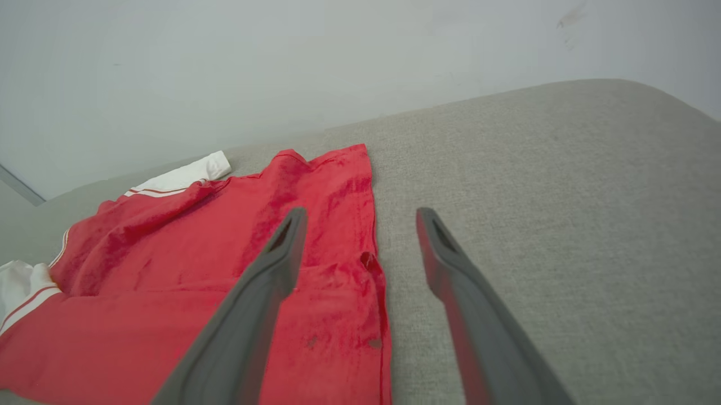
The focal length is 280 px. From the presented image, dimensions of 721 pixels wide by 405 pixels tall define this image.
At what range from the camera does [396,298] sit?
6.88 inches

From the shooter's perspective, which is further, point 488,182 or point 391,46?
point 391,46

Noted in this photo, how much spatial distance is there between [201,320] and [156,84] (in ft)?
1.916

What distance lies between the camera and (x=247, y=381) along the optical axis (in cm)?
5.7

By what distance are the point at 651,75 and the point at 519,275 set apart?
2.053 feet

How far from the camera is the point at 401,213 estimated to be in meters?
0.224

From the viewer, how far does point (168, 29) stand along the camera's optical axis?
494 millimetres

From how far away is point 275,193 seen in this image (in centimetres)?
26.0

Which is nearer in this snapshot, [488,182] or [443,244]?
[443,244]

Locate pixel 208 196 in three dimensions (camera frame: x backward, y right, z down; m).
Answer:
(-0.318, -0.174, -0.004)

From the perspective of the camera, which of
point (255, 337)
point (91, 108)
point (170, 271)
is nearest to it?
point (255, 337)

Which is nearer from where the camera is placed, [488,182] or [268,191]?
[488,182]

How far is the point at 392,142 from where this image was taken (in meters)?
0.315

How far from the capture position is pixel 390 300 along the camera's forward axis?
17.5 centimetres

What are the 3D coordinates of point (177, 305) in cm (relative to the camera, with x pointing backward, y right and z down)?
(-20.8, -13.9, 8.2)

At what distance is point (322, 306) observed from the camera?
178mm

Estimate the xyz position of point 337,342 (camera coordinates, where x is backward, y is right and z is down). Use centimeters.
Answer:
(-16.1, -1.2, 8.5)

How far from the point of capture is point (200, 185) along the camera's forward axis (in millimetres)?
307

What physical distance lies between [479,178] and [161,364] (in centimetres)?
27.6

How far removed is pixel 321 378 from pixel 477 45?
55.4 cm

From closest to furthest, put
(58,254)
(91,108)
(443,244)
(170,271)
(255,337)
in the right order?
(255,337)
(443,244)
(170,271)
(58,254)
(91,108)

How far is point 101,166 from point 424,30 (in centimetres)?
87.9

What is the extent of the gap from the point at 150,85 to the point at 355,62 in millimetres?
436
